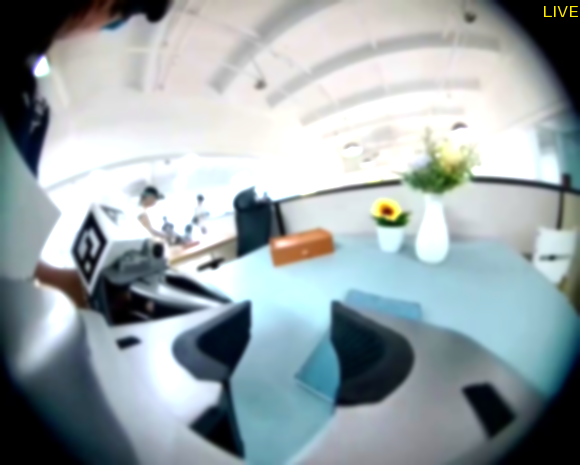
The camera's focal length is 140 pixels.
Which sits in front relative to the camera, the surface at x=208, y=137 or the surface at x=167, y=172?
Of the surface at x=208, y=137 and the surface at x=167, y=172, the shallower in depth is the surface at x=208, y=137.
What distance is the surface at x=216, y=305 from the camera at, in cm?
Measured from the camera, the surface at x=216, y=305 is 11 cm away.
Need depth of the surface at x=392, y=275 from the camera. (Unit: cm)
From the viewpoint of this photo, the surface at x=392, y=275 is 31 cm away.
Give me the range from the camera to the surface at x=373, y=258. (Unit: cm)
The camera sees the surface at x=373, y=258 at a depth of 42 cm.
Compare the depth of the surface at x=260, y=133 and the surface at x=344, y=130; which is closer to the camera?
In this photo, of the surface at x=260, y=133 and the surface at x=344, y=130, the one closer to the camera is the surface at x=260, y=133.
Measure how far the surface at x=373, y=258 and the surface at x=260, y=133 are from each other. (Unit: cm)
From the surface at x=373, y=258 to the surface at x=260, y=133 it is 363 cm.
